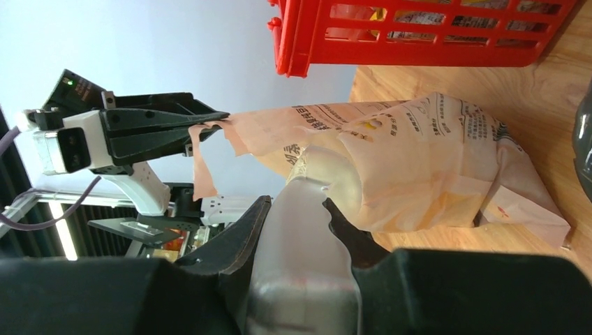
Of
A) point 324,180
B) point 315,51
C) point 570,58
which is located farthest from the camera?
point 570,58

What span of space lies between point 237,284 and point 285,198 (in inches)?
2.59

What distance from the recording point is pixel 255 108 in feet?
2.881

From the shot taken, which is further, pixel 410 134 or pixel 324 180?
pixel 410 134

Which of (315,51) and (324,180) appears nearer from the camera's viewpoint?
(324,180)

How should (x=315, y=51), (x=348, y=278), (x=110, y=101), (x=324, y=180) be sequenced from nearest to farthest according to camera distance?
(x=348, y=278)
(x=324, y=180)
(x=315, y=51)
(x=110, y=101)

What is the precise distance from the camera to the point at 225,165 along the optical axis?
97.4 cm

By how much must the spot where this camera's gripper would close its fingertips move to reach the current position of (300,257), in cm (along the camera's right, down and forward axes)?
(0.8, 0.7, -6.8)

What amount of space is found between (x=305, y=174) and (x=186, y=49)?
735mm

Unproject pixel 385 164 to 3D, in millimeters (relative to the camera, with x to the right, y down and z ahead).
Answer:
(69, -1, 225)

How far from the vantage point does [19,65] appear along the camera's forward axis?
2.462 ft

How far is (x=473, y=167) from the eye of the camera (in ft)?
0.816

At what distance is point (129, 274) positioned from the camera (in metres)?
0.037

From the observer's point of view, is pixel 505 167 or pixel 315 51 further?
pixel 505 167

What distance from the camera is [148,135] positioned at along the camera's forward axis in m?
0.316

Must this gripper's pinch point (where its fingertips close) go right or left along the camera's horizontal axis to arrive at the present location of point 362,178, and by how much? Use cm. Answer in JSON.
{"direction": "right", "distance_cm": 5.6}

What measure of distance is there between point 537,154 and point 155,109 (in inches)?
15.24

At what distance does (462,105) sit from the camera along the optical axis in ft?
0.877

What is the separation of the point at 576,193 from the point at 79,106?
49.4cm

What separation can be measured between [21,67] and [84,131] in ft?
2.266

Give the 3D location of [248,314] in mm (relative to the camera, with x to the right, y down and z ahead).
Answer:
(-11, 35, 70)

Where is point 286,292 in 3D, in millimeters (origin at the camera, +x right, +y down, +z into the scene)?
(-1, 29, 68)

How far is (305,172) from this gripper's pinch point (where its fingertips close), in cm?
2.6

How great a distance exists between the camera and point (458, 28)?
0.778 ft

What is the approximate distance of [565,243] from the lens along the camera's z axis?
24.0 cm

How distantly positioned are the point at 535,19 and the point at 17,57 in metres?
1.024

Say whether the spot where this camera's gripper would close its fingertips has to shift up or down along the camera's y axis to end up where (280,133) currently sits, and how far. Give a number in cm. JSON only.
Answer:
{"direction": "up", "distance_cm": 4.5}
